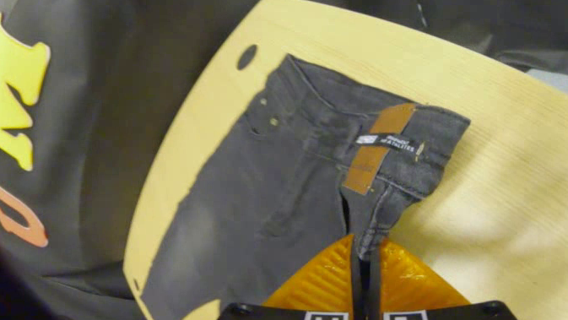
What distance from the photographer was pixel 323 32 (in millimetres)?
308

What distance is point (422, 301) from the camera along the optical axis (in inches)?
3.05

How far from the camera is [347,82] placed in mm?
250

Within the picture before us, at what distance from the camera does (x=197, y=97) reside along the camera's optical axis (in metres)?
0.546

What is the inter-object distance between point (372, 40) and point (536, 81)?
0.172 meters

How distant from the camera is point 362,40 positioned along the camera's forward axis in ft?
0.837

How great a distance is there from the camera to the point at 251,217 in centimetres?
30.2

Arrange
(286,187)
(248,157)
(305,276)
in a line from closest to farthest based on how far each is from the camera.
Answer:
(305,276) → (286,187) → (248,157)

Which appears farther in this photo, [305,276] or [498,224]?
[498,224]

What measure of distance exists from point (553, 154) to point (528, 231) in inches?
2.49

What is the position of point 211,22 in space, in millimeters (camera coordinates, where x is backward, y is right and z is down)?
(-525, -186, -332)

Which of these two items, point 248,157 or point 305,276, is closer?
point 305,276

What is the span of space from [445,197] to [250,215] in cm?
20.9

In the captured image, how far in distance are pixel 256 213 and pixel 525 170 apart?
0.854 feet

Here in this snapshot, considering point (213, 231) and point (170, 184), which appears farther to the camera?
point (170, 184)

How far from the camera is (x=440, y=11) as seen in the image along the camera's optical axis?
2.149 ft

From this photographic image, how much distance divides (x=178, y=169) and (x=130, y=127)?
20.9 cm

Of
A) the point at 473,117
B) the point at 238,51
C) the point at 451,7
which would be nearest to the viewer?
the point at 473,117

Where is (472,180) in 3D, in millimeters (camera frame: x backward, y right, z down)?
(-154, 127, 20)

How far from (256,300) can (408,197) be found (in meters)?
0.224

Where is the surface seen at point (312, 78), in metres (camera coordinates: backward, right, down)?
(-0.284, 0.029, -0.101)

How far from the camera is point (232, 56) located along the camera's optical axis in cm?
48.5

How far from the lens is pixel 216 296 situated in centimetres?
32.2
